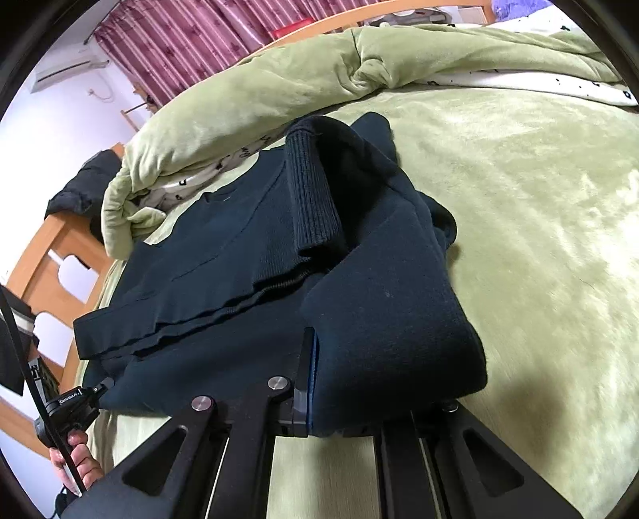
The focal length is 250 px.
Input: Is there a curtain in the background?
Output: Yes, there is.
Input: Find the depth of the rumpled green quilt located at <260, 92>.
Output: 39.8 centimeters
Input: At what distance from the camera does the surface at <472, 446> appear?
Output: 5.0 centimeters
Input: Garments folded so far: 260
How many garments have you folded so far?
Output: 260 garments
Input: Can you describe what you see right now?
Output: My black gripper is at a partly folded dark navy garment on a bed with pale green bedding, with a wooden chair, a hand and a patterned pinkish-purple curtain also in view.
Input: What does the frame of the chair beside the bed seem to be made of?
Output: Light-coloured wood
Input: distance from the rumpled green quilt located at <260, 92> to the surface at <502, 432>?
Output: 59.6 centimeters
